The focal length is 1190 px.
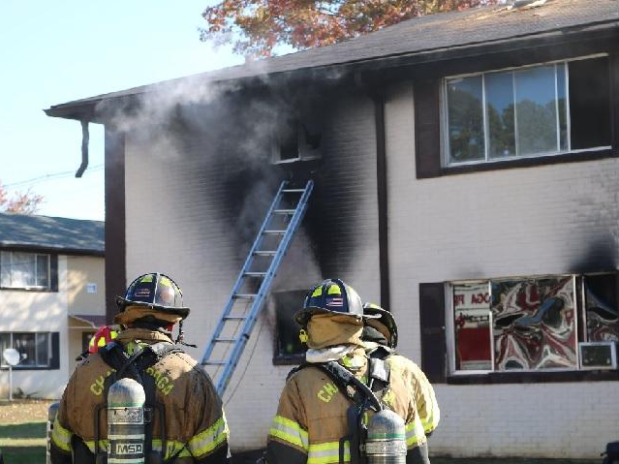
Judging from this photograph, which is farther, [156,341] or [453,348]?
[453,348]

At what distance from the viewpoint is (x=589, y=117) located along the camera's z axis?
1478cm

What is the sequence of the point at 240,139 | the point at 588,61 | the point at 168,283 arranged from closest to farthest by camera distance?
the point at 168,283 < the point at 588,61 < the point at 240,139

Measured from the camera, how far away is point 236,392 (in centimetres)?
1699

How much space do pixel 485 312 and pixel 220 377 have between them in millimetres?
3543

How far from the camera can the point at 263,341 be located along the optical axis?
55.7 feet

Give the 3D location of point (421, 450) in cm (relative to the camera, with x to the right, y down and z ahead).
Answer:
(53, 103, 560)

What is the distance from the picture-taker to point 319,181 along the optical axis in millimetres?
16640

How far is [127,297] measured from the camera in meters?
6.23

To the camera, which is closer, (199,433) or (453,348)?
(199,433)

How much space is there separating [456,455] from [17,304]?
71.4 feet

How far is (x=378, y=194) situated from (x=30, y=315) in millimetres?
20890

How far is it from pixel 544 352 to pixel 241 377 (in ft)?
14.6

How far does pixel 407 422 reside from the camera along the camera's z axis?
5584mm

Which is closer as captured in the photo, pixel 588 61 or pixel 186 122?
pixel 588 61

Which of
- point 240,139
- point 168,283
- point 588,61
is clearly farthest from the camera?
point 240,139

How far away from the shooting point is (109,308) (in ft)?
60.8

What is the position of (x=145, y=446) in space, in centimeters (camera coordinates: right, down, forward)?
(-79, 104, 580)

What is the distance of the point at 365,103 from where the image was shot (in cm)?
1640

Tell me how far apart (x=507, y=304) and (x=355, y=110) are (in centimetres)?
346

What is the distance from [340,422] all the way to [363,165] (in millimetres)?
11088

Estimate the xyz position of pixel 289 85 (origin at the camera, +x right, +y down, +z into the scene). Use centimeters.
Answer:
(-28, -205, 1670)

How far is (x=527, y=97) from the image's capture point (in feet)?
49.9
